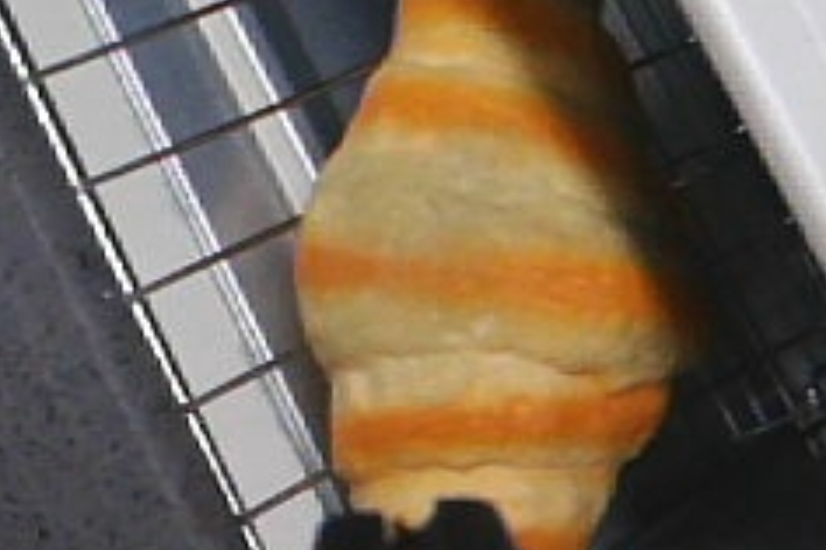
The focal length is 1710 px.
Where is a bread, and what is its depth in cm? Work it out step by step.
Location: (491, 278)
Opposite edges: (333, 154), (686, 291)
Size in pixels = √((686 - 333)² + (291 - 154)²) = 379 px
True size ≈ 7.0 cm
Distance from the camera = focal length × true size / size in pixels = 1710 × 7.0 / 379 = 31.6 cm
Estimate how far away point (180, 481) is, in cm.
39.1
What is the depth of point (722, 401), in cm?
39.4
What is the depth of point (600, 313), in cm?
30.3
